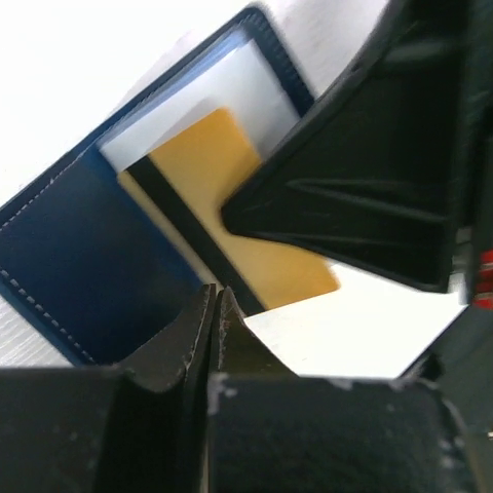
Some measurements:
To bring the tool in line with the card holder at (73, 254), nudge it left.
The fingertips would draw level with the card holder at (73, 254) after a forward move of 1.6 cm.
